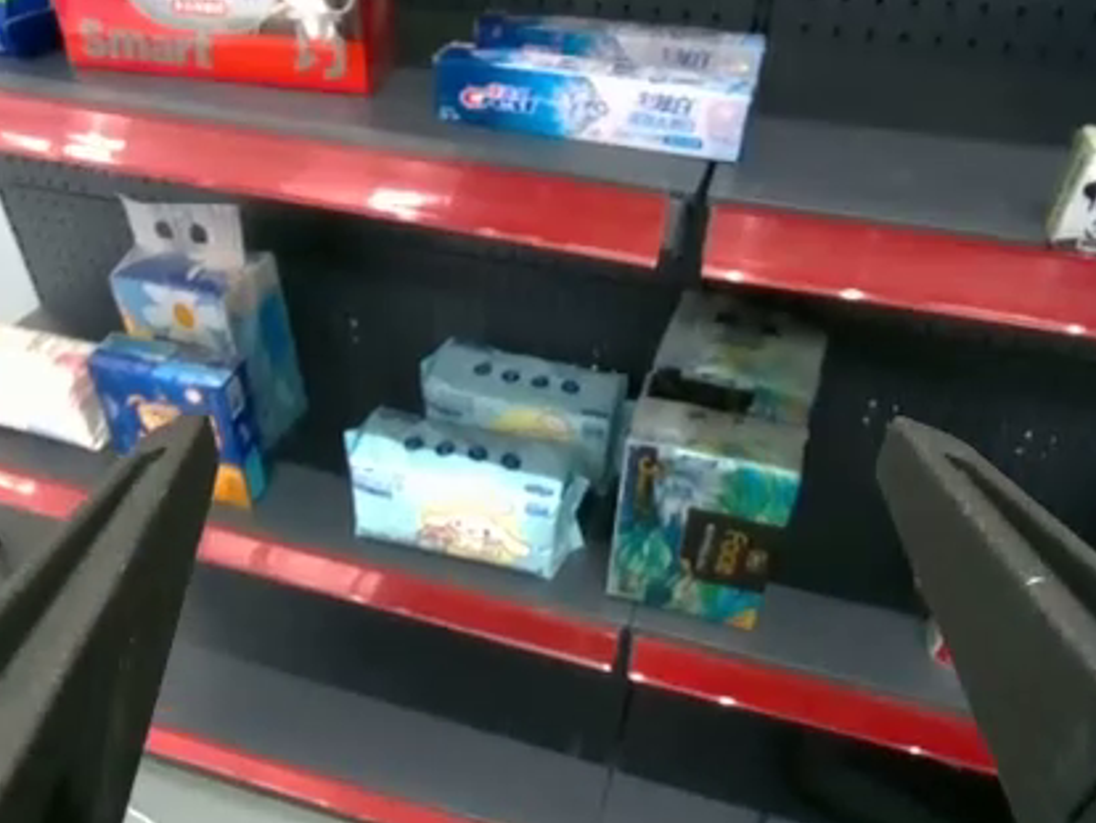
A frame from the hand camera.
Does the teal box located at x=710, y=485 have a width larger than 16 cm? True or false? false
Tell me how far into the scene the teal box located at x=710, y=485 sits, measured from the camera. 67 cm
